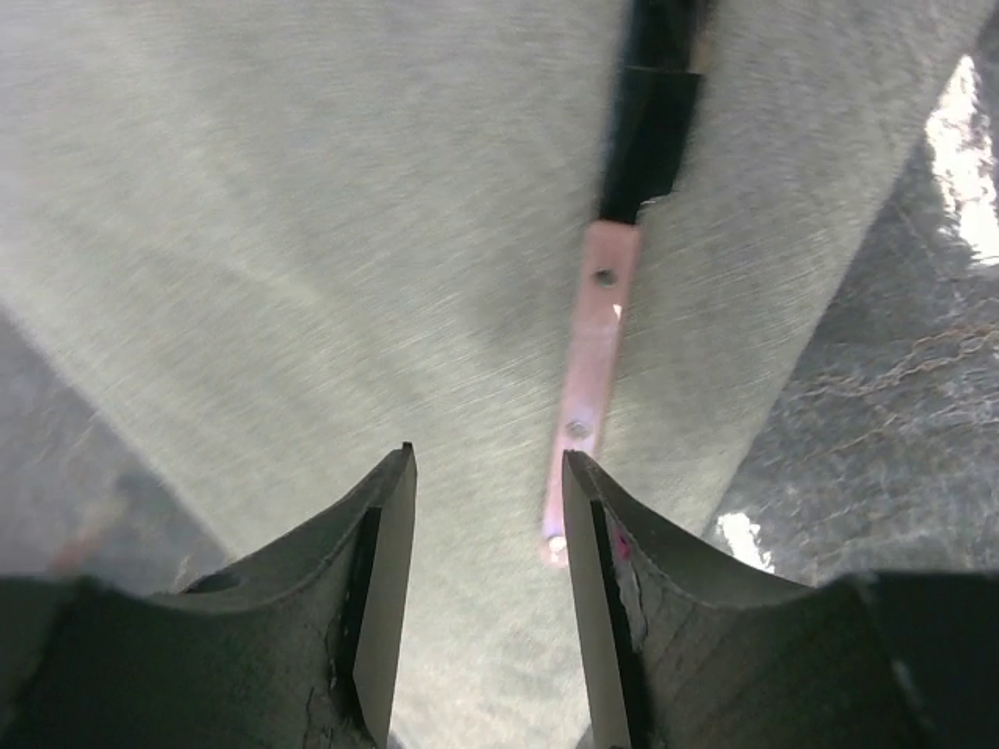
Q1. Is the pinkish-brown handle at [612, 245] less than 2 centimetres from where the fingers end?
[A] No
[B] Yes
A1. A

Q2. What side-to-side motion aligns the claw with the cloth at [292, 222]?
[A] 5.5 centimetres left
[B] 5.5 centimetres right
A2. A

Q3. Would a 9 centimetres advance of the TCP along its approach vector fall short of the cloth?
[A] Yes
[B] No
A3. B

